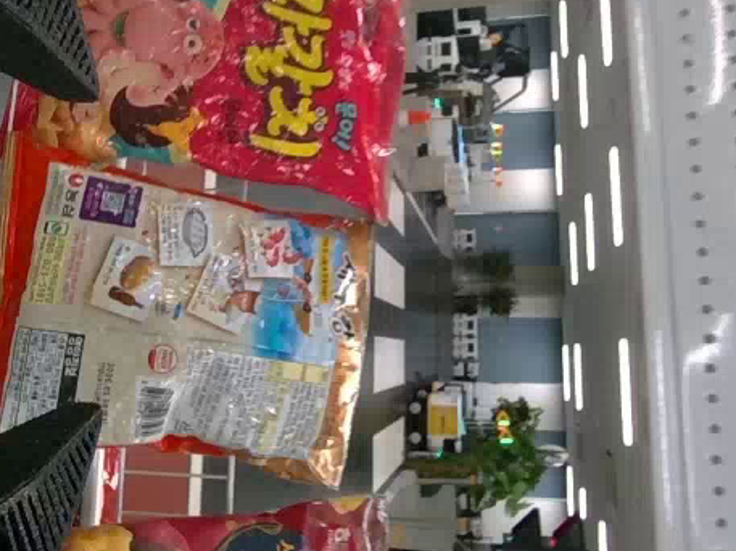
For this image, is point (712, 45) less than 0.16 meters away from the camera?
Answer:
no
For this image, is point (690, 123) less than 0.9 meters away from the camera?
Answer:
yes
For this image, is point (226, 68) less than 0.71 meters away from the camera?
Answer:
yes
